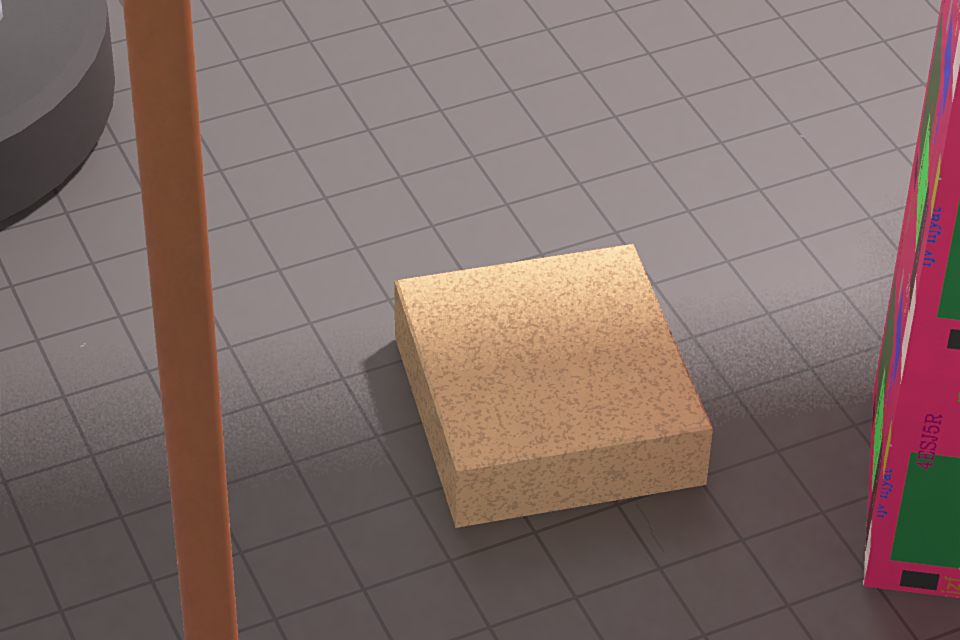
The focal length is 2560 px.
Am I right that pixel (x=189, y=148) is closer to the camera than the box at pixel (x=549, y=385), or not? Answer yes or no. yes
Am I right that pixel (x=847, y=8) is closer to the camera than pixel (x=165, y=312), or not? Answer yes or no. no
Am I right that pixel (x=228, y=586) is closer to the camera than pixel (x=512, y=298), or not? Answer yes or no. yes
